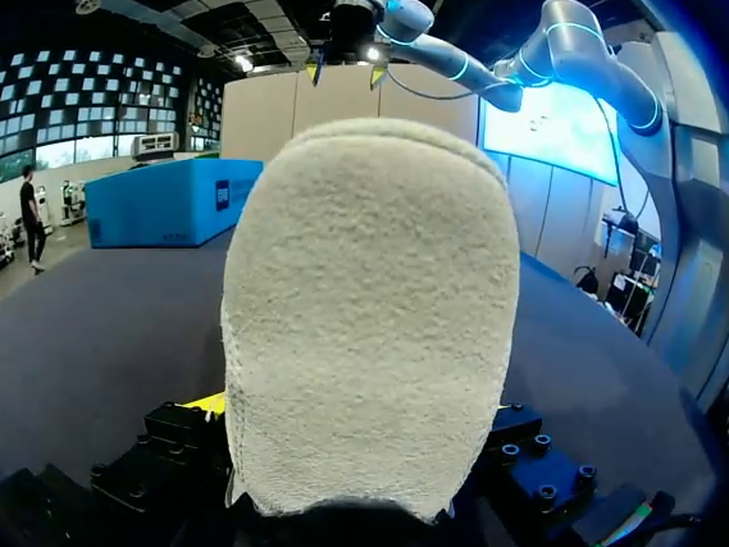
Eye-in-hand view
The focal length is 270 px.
Estimate the distance between the camera and the spot at (552, 287). Report lengths in centimetres. Answer in a sentence.
Answer: I'd say 35.3 centimeters.
Estimate the distance between the camera and the spot at (245, 162). Report lengths in centimetres. Answer in a sentence.
Answer: I'd say 51.9 centimeters.
Estimate the distance between the camera and the spot at (178, 174). Report lengths in centimetres. Answer in a sentence.
Answer: I'd say 31.8 centimeters.
Estimate the distance between the camera and the spot at (354, 113). Report lengths in centimetres. Answer in a sentence.
Answer: I'd say 201.9 centimeters.
Estimate the distance between the camera and the spot at (204, 356). Report lengths in centimetres. Answer in a sentence.
Answer: I'd say 15.3 centimeters.
Estimate the distance between the camera and the spot at (538, 323). Report lengths in centimetres. Answer in a sentence.
Answer: I'd say 24.1 centimeters.
How far does the spot at (524, 359) sit from the spot at (552, 287)? Report lengths in centimetres. Tell me briefly.
Answer: Looks like 24.2 centimeters.
